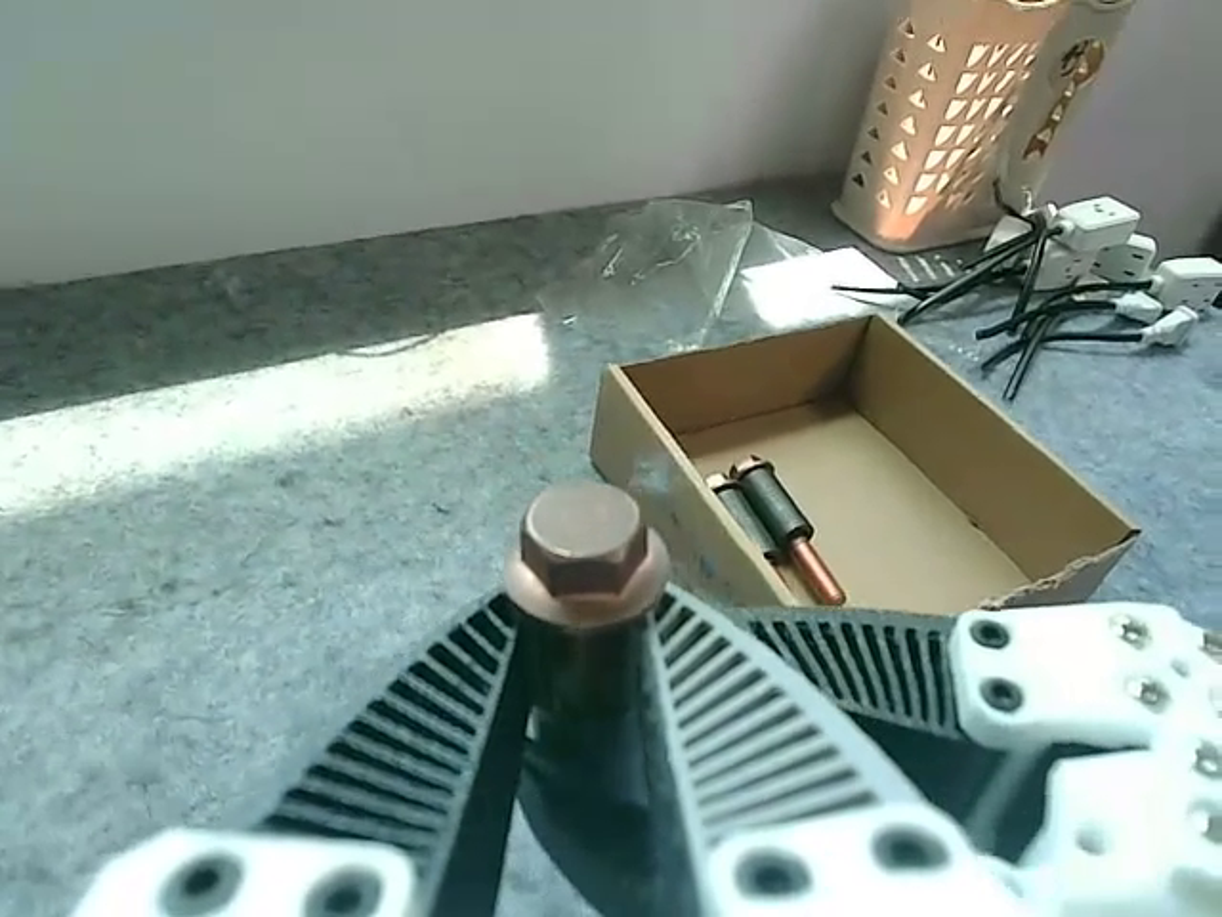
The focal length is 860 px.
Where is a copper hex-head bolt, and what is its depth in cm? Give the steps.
Pixel: (587, 564)
Endpoints: (520, 534), (665, 582)
Span in pixels = √((665 − 520)² + (582 − 534)²) = 153 px
Actual span ≈ 2.0 cm
Depth = focal length × actual span / span in pixels = 860 × 2.0 / 153 = 11.2 cm
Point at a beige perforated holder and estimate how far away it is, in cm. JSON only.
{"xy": [982, 81], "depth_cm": 52.3}
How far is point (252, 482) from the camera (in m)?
0.347
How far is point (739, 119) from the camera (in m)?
0.594
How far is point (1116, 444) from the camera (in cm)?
45.6
